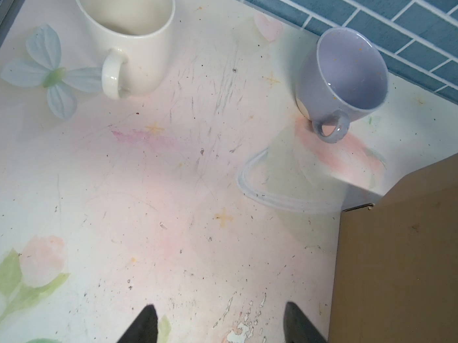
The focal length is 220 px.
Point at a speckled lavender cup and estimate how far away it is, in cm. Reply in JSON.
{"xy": [343, 76], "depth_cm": 34.6}
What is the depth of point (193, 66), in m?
0.31
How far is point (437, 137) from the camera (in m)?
0.43
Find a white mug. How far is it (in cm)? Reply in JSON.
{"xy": [125, 1], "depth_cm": 23.0}
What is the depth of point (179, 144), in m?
0.28
